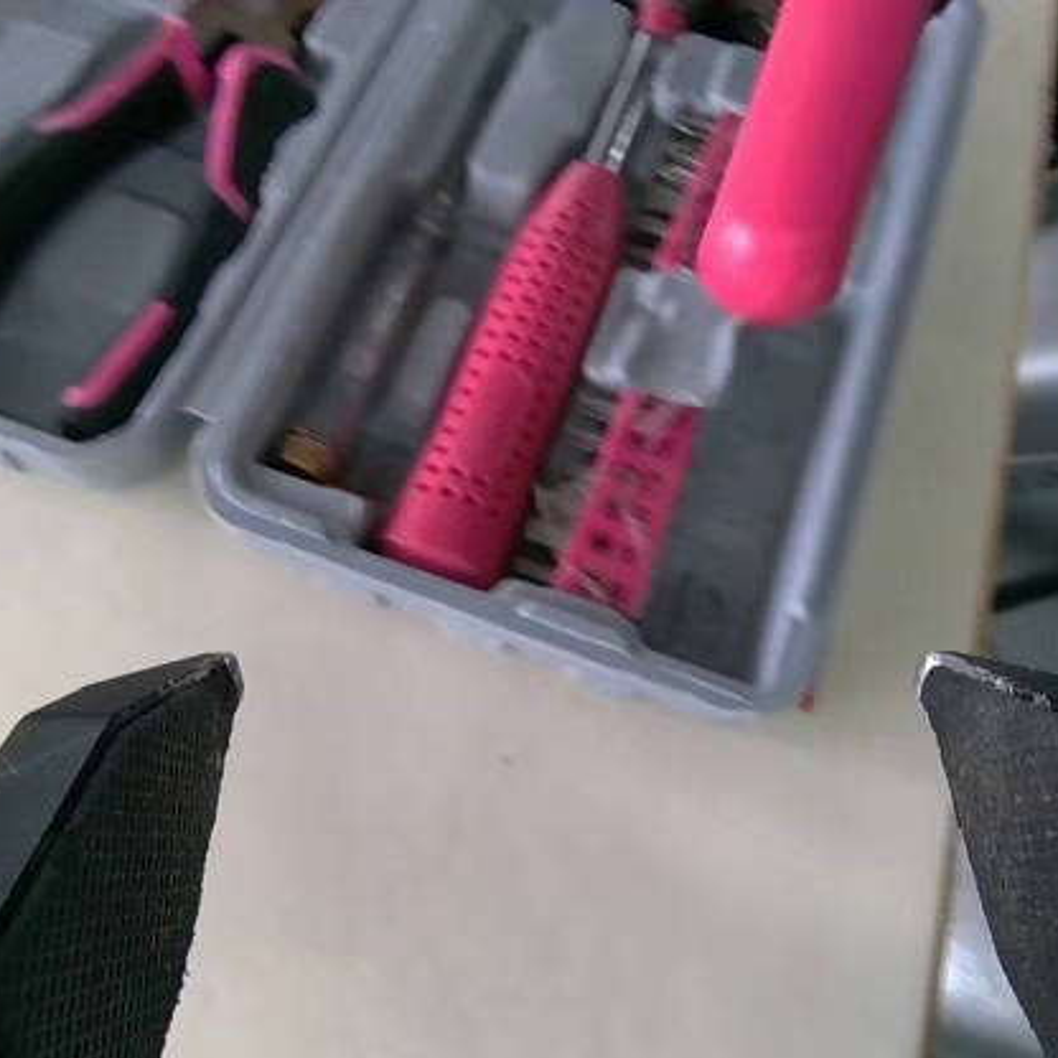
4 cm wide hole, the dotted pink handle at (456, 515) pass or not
yep
